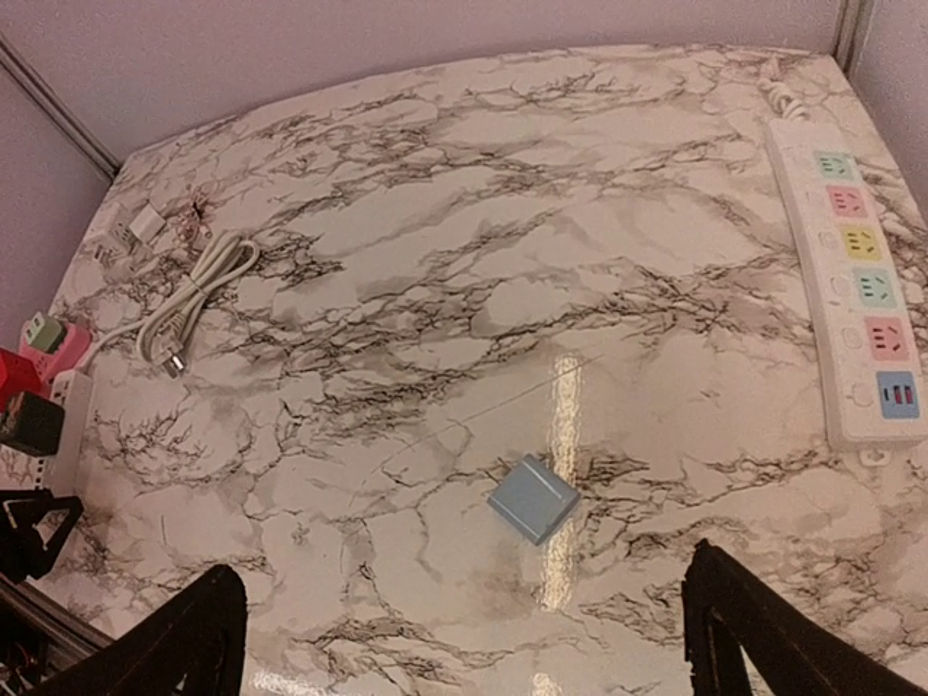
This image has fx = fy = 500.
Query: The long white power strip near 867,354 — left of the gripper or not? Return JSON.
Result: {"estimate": false}
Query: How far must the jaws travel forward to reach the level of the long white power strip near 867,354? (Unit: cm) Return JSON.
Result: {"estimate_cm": 17}
